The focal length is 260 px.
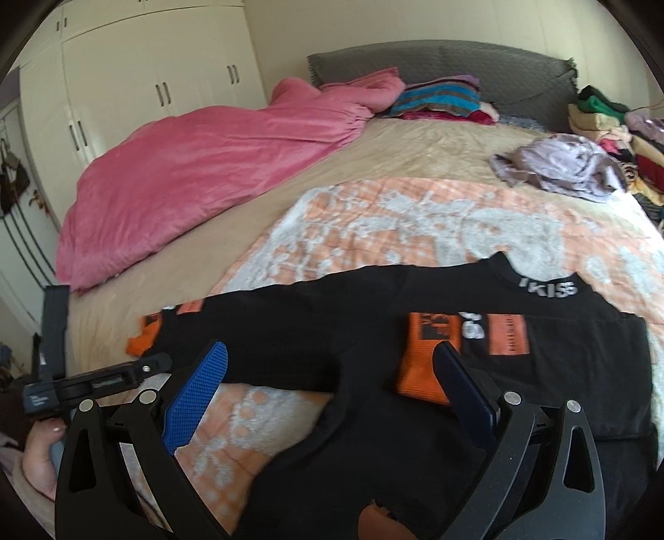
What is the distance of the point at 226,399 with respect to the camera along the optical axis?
22.1 cm

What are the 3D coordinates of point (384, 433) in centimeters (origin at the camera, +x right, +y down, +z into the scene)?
(4.2, 12.4, 16.7)

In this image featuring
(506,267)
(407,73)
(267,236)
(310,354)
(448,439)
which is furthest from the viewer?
(407,73)

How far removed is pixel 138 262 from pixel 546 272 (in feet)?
2.78

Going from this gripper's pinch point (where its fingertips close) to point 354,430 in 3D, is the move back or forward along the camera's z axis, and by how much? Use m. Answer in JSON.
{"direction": "forward", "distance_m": 0.040}

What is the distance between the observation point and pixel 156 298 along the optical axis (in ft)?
1.27

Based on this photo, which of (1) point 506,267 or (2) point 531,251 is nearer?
(1) point 506,267

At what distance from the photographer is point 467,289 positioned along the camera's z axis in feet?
0.84

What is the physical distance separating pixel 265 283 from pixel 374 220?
215 mm

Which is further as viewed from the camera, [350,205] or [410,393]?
[350,205]

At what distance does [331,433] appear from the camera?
0.17 m

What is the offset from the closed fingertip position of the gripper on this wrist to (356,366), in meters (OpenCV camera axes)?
(0.022, 0.044, 0.078)

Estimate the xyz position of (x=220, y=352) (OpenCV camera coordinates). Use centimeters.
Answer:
(-5.0, 3.7, 10.5)

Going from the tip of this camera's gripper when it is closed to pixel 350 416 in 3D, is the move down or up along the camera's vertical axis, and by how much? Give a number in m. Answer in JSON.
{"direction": "down", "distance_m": 0.077}

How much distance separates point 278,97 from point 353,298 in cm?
139.9

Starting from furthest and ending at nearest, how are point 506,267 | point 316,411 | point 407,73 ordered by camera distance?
point 407,73, point 506,267, point 316,411

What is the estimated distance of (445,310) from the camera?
245 millimetres

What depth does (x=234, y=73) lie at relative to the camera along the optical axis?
6.081 feet

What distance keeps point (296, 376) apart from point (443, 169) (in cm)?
62.4

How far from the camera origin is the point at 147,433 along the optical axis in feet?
0.15

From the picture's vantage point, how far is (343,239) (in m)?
0.40

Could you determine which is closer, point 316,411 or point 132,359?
point 316,411

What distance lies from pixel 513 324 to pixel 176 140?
2.478 feet

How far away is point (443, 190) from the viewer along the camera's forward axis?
46.0 cm

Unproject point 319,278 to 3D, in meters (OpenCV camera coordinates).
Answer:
(-0.013, 0.008, 0.320)

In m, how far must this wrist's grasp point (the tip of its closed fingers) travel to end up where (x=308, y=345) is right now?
0.12

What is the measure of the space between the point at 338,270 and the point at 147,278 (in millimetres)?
424
